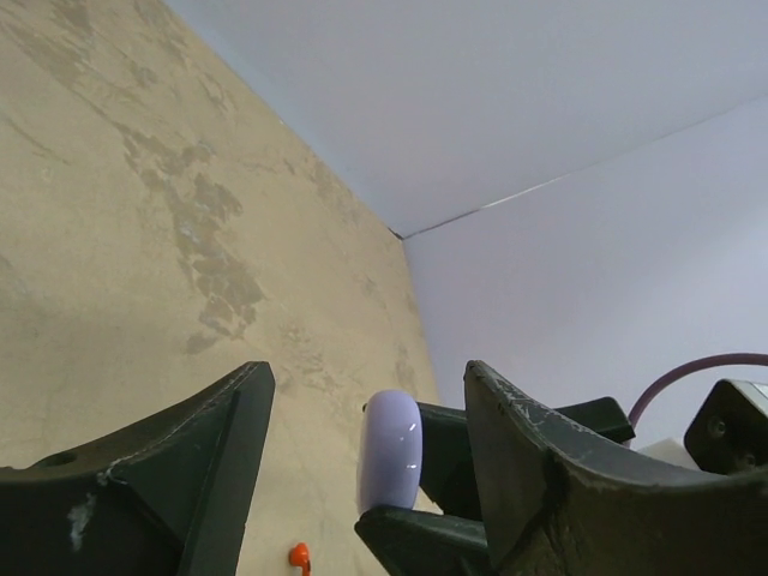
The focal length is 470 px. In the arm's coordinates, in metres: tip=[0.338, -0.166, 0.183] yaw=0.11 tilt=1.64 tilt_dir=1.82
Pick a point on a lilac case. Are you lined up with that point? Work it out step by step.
Lilac case: at (390, 441)
Going straight down, the gripper lands at: (12, 497)
Offset right in the image ≈ 0.026 m
Offset up in the image ≈ -0.009 m, ignoring height (the point only appears above the landing spot because of the viewpoint)
Image right, in the arm's axes = (cos(yaw), sin(yaw)) = (cos(0.11), sin(0.11)) = (0.994, 0.110)
Image up, in the arm's axes = (-sin(yaw), cos(yaw)) = (-0.110, 0.994)
Move = offset right · image right + offset up · image up = 0.026 · (0.994, 0.110) + (-0.009) · (-0.110, 0.994) = (0.027, -0.006) m
Target = tip + move = (0.338, -0.166) + (0.027, -0.006) = (0.365, -0.172) m
Length of the move = √(0.027² + (-0.006)²) = 0.028 m
Lined up (within 0.02 m)? 0.028 ≥ 0.02, so no
